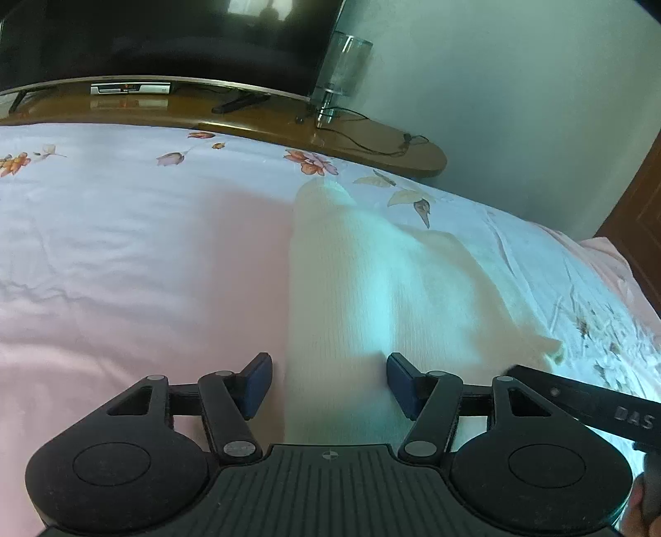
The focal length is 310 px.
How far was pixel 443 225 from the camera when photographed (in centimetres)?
39.4

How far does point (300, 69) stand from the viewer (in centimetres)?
64.2

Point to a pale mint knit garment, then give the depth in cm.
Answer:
(372,290), 17.9 cm

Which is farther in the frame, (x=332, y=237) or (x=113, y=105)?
(x=113, y=105)

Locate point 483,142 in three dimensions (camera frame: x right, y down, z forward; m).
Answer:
(0.612, -0.561, 1.019)

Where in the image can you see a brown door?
(636,232)

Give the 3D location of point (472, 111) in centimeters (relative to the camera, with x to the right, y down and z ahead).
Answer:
(53.8, -64.7, 93.4)

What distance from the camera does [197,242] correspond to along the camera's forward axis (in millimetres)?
229

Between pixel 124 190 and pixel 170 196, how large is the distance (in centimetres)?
5.2

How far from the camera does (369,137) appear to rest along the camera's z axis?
2.655 feet

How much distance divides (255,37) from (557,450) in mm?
861

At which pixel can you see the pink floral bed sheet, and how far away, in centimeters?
(124, 268), 18.7 centimeters

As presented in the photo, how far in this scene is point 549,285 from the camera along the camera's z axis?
0.41 m

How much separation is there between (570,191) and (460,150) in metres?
0.72

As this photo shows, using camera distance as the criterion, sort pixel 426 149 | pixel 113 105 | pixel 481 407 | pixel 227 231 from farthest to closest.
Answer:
pixel 426 149 → pixel 113 105 → pixel 227 231 → pixel 481 407

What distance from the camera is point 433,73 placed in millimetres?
840

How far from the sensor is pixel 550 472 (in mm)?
43

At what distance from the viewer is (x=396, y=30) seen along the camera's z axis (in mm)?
733

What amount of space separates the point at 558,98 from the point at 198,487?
151.1 centimetres

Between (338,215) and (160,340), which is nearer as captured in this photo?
(160,340)
